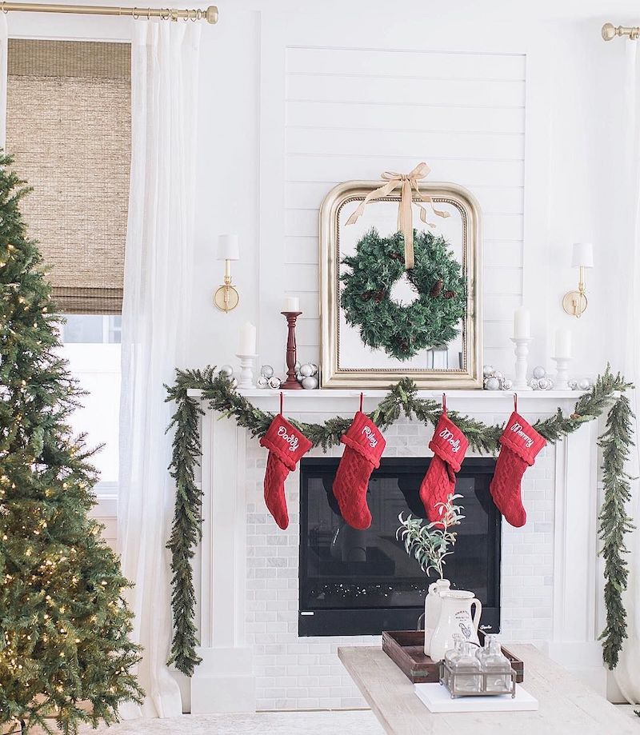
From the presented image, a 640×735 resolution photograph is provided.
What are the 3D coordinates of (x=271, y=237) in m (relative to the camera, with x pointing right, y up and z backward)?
(-0.20, 0.52, -3.44)

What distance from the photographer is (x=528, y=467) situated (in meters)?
3.45

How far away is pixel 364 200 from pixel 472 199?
0.44m

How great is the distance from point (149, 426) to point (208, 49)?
1.53 meters

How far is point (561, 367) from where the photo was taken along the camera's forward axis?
3418 millimetres

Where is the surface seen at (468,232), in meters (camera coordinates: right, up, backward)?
(0.60, 0.55, -3.47)

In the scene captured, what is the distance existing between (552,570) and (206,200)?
2.07 m

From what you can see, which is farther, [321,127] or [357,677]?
[321,127]

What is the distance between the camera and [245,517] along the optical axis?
3.40 metres

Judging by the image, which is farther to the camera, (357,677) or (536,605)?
(536,605)

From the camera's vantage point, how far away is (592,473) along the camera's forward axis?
11.6 feet

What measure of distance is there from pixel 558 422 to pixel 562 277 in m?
0.62

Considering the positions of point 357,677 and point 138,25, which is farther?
point 138,25

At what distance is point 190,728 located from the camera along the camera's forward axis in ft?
10.5

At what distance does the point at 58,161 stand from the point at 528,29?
1.99m

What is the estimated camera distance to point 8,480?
2607 millimetres

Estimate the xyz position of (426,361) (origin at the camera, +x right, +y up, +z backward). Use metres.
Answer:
(0.43, 0.02, -3.46)

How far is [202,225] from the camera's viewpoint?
11.3 ft

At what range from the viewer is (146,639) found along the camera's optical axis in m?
3.32

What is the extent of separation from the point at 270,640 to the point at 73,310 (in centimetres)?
154

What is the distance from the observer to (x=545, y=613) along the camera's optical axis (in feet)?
11.5
